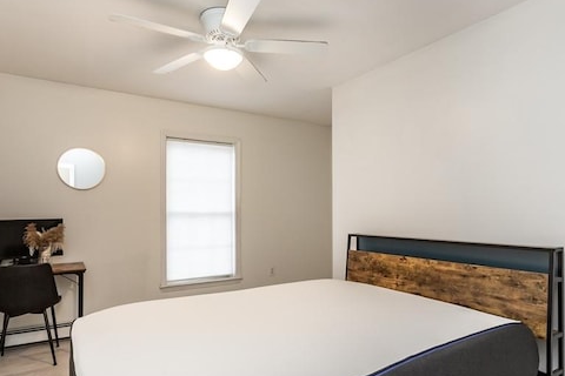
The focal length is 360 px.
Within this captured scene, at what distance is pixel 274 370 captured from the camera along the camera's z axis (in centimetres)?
122

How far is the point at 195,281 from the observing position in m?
4.29

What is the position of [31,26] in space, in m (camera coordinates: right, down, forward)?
(-1.76, -1.13, 2.57)

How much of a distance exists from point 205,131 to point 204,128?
0.03 meters

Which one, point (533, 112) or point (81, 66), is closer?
point (533, 112)

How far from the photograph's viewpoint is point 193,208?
441cm

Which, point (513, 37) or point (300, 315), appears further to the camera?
point (513, 37)

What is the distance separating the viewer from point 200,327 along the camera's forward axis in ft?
5.51

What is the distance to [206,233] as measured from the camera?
4462 mm

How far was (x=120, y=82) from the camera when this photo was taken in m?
3.68

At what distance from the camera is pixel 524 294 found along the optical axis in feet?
6.47

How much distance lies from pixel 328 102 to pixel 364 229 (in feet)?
5.78

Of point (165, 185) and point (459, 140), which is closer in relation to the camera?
point (459, 140)

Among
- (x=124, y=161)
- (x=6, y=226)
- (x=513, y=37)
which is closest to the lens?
(x=513, y=37)

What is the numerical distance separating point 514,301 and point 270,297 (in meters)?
1.42

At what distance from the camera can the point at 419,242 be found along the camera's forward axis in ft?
8.92

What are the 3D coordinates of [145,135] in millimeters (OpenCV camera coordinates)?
(-1565, -589, 4109)

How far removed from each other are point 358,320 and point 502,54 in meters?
1.95

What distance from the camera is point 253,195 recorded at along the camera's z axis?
4.78 meters

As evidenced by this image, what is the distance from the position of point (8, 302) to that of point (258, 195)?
2.87 m

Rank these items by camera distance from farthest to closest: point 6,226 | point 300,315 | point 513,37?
point 6,226, point 513,37, point 300,315

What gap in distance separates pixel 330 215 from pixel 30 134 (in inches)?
155

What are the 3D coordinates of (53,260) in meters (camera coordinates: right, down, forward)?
(-2.30, 0.73, 3.54)
